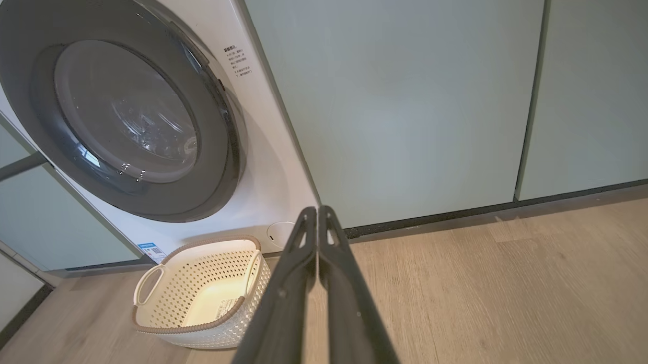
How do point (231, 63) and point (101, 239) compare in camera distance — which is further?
point (101, 239)

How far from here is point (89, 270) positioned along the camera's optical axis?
1.00m

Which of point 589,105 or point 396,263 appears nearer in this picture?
point 589,105

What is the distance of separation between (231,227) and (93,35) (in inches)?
18.39

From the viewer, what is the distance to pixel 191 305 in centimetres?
66.6

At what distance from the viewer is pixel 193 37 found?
37.8 centimetres

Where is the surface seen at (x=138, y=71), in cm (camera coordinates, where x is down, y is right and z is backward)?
(-19.2, -32.3, -42.3)

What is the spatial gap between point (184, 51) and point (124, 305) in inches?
32.93

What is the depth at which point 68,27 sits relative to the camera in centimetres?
36.5

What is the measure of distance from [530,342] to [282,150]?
1.787 ft

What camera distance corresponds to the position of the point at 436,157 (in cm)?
49.5

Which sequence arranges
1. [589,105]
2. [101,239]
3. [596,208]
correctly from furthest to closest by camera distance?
[101,239] → [596,208] → [589,105]

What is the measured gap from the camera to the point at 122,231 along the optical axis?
705 mm

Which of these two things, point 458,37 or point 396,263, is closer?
point 458,37

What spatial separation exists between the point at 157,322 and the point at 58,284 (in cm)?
89.2

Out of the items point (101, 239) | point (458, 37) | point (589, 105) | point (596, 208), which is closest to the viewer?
point (458, 37)

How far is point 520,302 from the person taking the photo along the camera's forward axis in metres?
0.47

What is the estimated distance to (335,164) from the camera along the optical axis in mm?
512

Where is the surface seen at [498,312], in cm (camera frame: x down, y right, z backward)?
(24.1, 32.1, -46.9)

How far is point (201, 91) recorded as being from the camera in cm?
39.3

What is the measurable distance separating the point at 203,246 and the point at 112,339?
400 mm

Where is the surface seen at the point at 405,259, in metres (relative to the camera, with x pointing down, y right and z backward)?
(0.185, 0.191, -0.611)

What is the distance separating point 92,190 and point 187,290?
1.109ft
